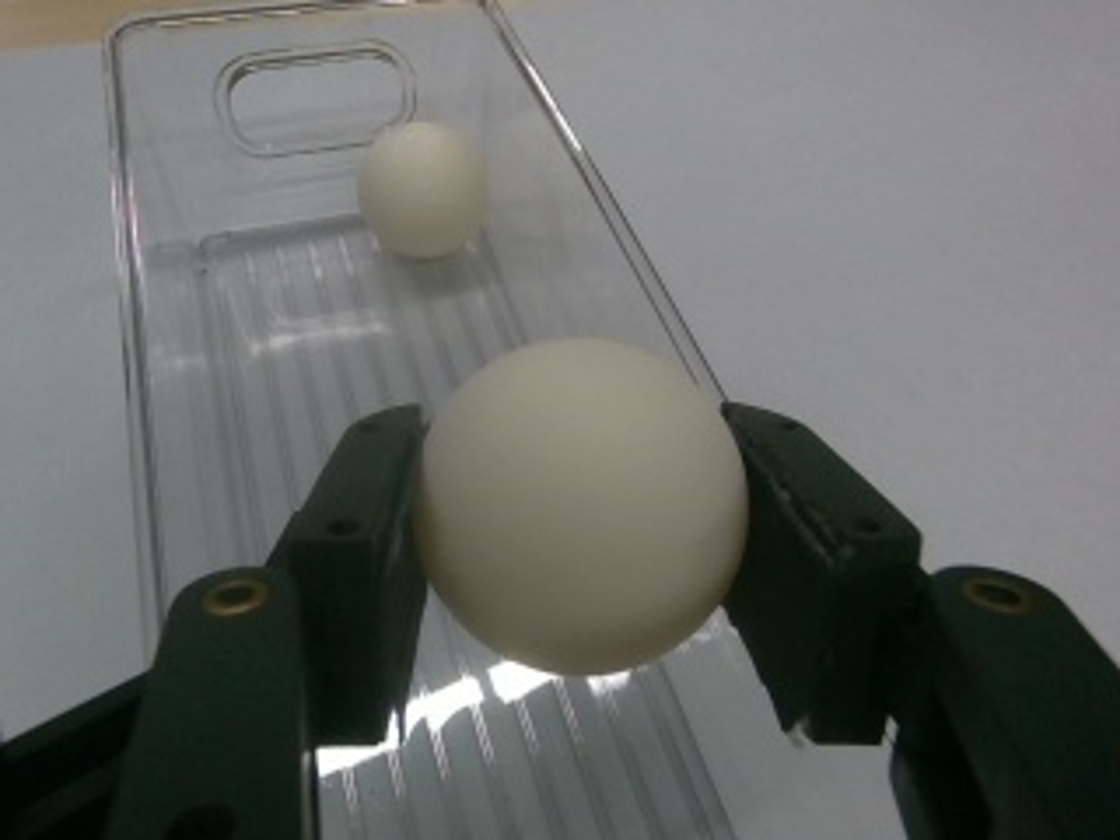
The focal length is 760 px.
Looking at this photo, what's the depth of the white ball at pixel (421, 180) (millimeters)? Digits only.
216
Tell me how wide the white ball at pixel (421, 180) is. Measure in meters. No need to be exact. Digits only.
0.04
